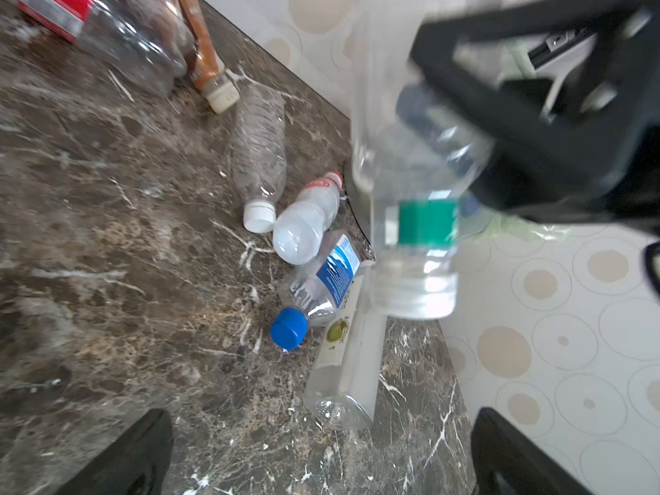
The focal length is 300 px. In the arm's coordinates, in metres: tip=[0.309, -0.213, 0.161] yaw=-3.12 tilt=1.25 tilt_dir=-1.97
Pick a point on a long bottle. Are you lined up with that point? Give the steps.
Long bottle: pixel (349, 357)
Spot straight below the gripper: (113, 448)
Gap right in the picture ≈ 0.168 m
Gap up in the picture ≈ 0.073 m
Picture right, in the arm's axes = (cos(yaw), sin(yaw)) = (cos(-3.12), sin(-3.12)) = (-1.000, -0.022)
Picture up, in the arm's axes = (-sin(yaw), cos(yaw)) = (0.022, -1.000)
Move = gap right × picture right + gap up × picture up = 0.168 × (-1.000, -0.022) + 0.073 × (0.022, -1.000) = (-0.166, -0.077) m
Goal = tip + move = (0.309, -0.213) + (-0.166, -0.077) = (0.143, -0.290) m
Length of the move = √((-0.166)² + (-0.077)²) = 0.183 m
Lined up (within 0.02 m)? 0.183 ≥ 0.02, so no
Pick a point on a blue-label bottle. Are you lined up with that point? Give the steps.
Blue-label bottle: pixel (326, 278)
Spot straight below the gripper: (113, 448)
Gap right in the picture ≈ 0.125 m
Gap up in the picture ≈ 0.135 m
Picture right, in the arm's axes = (cos(yaw), sin(yaw)) = (cos(-3.12), sin(-3.12)) = (-1.000, -0.022)
Picture up, in the arm's axes = (-sin(yaw), cos(yaw)) = (0.022, -1.000)
Move = gap right × picture right + gap up × picture up = 0.125 × (-1.000, -0.022) + 0.135 × (0.022, -1.000) = (-0.122, -0.138) m
Goal = tip + move = (0.309, -0.213) + (-0.122, -0.138) = (0.187, -0.351) m
Length of the move = √((-0.122)² + (-0.138)²) = 0.184 m
Lined up (within 0.02 m)? 0.184 ≥ 0.02, so no
